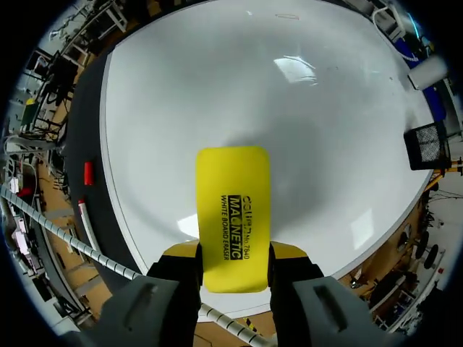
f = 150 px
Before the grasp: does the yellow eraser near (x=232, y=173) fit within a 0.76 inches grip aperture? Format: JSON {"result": false}
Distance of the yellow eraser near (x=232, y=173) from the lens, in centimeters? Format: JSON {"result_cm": 8.9}
